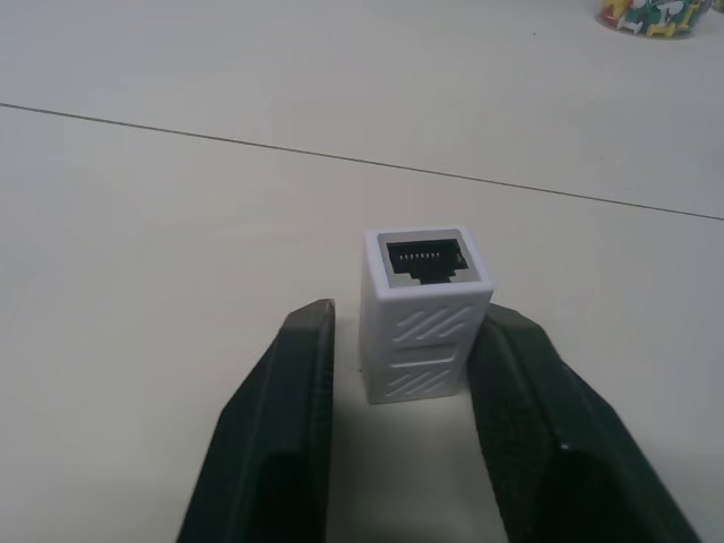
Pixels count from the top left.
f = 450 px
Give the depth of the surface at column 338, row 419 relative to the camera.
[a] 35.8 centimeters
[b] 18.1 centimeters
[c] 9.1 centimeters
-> c
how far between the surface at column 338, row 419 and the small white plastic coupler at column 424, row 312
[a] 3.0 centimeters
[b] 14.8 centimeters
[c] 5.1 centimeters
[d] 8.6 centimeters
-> a
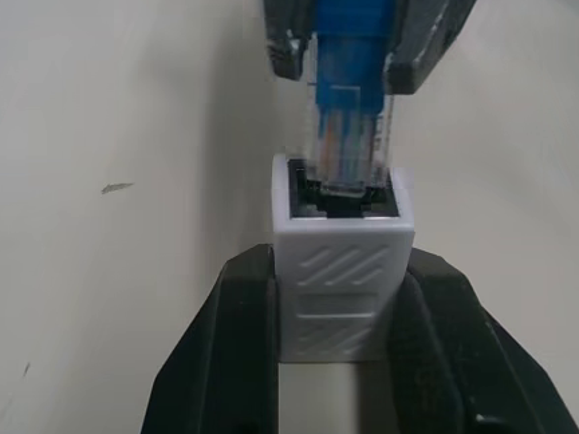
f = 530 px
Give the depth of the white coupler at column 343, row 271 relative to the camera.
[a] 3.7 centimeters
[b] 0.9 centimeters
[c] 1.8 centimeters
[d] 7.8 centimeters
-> d
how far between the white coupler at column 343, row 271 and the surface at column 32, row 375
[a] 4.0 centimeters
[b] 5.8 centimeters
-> b
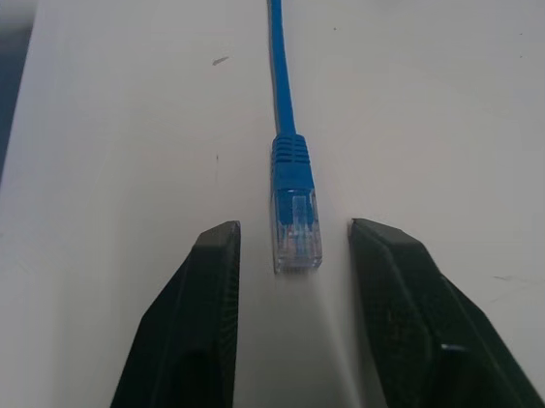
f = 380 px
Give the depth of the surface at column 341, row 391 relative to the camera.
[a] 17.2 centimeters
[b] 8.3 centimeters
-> b
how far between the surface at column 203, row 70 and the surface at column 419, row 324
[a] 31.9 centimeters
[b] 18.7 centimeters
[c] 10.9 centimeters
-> c
